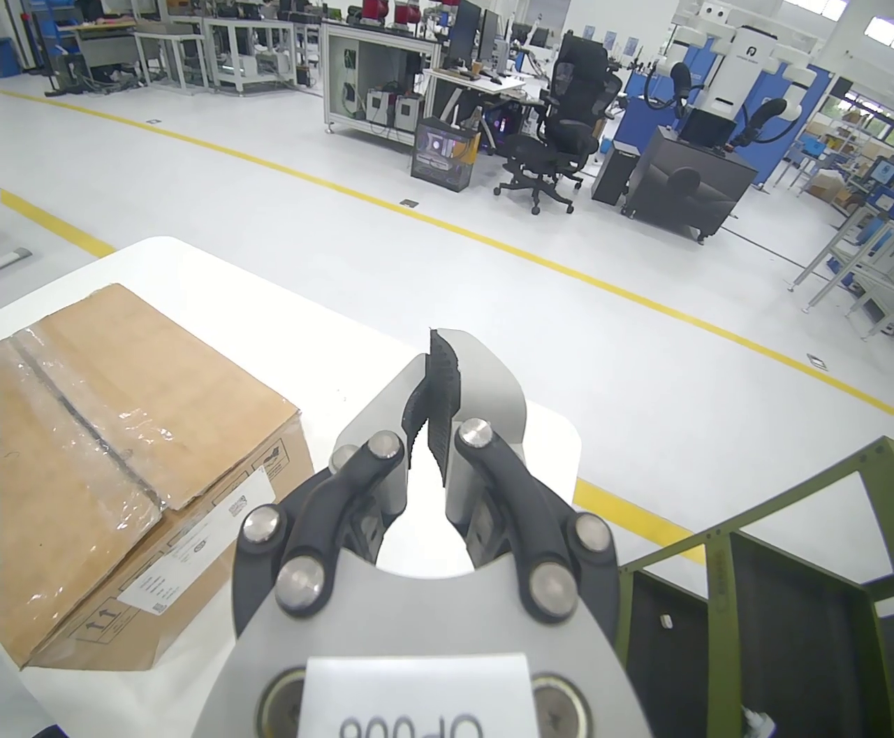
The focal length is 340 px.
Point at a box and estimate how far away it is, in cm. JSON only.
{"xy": [141, 446], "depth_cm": 26.2}
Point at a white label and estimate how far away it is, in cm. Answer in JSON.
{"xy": [169, 577], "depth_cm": 25.7}
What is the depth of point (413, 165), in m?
2.719
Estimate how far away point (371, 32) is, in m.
2.613
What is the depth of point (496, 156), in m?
3.475
